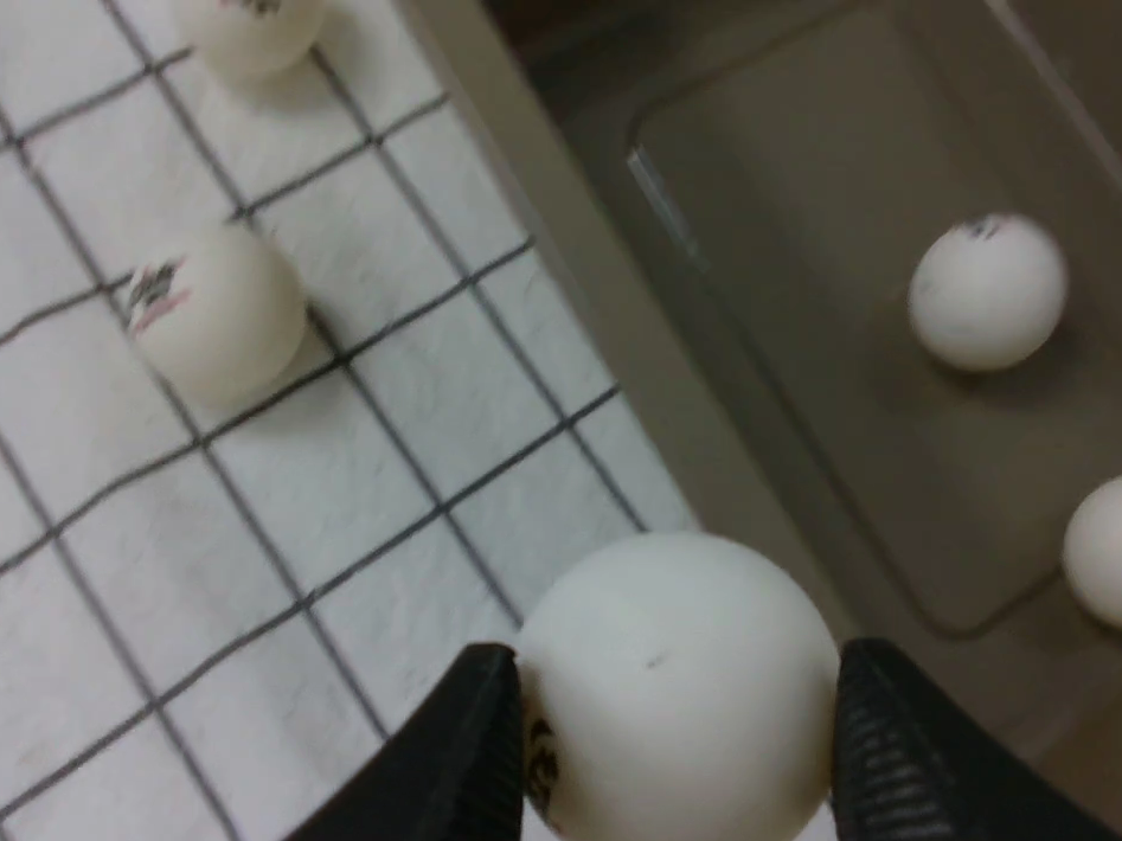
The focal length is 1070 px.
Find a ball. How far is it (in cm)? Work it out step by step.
Location: (989, 276)
Edges: (909, 293), (1066, 293)
Span in the image = 1066 − 909 = 157 px
Actual span ≈ 4.0 cm
Depth = focal length × actual span ÷ span in the image = 1070 × 4.0 ÷ 157 = 27.3 cm
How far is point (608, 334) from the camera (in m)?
0.20
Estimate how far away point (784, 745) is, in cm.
11.1
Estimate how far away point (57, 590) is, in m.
0.25
